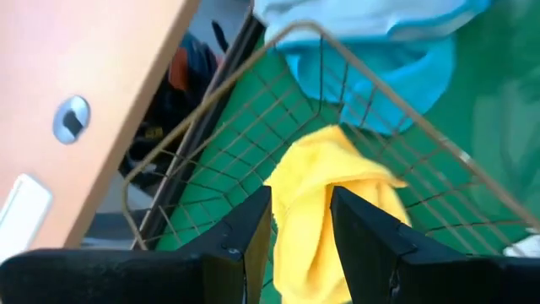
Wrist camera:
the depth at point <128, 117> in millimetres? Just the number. 395
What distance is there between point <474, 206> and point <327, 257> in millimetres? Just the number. 150
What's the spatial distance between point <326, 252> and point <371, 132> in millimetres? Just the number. 135
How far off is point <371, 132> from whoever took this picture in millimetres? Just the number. 292
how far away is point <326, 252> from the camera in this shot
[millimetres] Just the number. 238
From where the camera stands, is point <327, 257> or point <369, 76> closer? point <369, 76>
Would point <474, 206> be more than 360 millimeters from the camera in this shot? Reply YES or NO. NO.
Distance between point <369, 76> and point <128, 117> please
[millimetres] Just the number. 346
